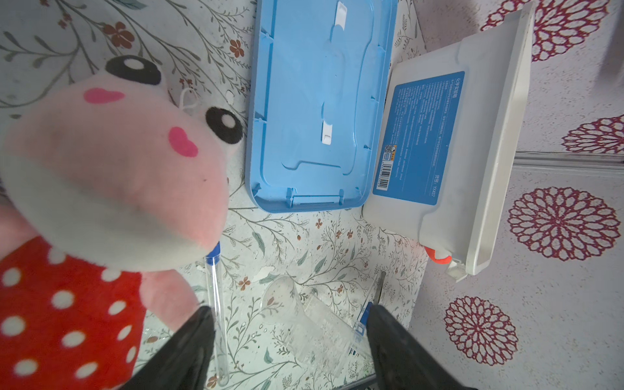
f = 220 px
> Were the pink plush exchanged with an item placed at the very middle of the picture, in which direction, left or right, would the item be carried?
Left
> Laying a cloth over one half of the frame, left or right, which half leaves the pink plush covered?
Left
